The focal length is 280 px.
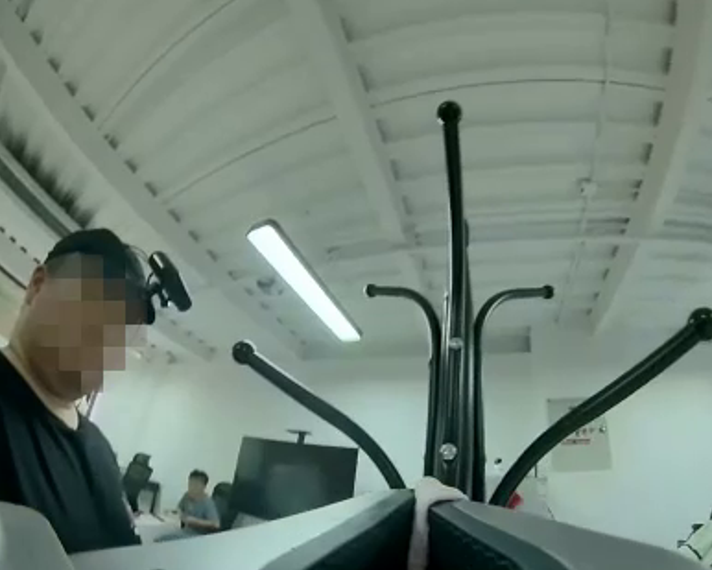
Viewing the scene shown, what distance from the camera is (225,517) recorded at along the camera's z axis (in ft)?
7.19

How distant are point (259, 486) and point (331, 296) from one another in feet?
5.67

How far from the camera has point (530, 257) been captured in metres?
1.67

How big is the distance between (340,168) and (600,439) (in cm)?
249.9

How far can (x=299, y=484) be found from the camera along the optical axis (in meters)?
1.86

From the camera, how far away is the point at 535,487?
1076mm

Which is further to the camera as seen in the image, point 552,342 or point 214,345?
point 214,345

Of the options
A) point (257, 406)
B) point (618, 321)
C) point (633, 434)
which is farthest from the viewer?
point (257, 406)

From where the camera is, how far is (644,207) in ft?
3.44

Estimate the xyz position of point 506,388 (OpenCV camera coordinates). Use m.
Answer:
(1.268, 0.848, 2.005)

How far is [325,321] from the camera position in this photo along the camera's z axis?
6.711 feet

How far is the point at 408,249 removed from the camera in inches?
63.79

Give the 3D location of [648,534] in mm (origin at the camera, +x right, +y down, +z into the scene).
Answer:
(1894, 1566, 686)

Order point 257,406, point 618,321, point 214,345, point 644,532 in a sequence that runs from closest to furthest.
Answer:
1. point 644,532
2. point 618,321
3. point 257,406
4. point 214,345

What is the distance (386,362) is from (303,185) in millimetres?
1835

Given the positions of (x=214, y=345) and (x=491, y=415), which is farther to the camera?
(x=214, y=345)

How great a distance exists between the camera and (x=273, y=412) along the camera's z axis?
2901 millimetres

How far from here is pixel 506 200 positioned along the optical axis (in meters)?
1.44

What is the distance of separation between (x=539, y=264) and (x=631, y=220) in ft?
2.21

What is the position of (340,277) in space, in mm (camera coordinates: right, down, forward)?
(-125, -60, 2286)

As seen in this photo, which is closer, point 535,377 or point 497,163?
point 497,163

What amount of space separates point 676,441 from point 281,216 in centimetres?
339.8

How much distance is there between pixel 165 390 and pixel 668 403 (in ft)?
20.76
